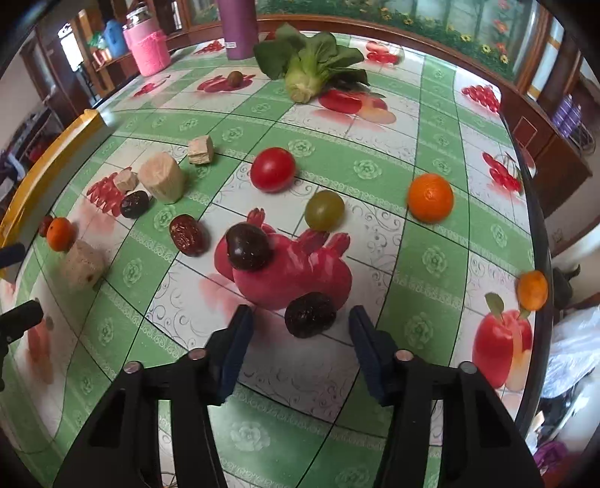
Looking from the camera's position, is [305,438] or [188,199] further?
[188,199]

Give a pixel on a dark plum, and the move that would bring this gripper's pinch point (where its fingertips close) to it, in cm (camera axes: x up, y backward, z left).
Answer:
(309, 313), offset (0.6, 2.1, -0.4)

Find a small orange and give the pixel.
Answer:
(531,290)

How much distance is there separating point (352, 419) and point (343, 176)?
16.4cm

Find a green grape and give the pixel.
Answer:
(324, 210)

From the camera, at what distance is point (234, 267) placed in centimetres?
13.1

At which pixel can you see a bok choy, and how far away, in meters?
[311,67], 0.190 meters

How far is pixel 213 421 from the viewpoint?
99mm

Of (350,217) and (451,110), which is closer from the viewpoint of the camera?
(350,217)

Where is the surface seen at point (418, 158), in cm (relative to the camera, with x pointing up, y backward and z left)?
(8.4, -17.8, -11.0)

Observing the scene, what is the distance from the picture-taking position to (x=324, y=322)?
0.356 ft

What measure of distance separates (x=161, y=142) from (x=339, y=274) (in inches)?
8.78

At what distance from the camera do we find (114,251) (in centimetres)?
14.5

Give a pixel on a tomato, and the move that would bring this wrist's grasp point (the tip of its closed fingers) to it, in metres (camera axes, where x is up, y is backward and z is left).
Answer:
(272, 169), offset (0.089, -0.013, 0.018)

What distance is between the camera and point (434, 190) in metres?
0.127

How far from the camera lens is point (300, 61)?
0.189 meters

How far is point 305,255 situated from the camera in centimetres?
14.1

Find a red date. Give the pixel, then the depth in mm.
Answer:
(187,235), 131 mm

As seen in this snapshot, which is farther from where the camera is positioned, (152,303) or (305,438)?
(152,303)

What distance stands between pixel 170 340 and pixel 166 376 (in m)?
0.062

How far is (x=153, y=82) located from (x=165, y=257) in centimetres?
42.4

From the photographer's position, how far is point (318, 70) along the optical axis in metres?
0.197

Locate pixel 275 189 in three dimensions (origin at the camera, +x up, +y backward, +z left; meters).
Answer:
(0.041, -0.153, 0.015)
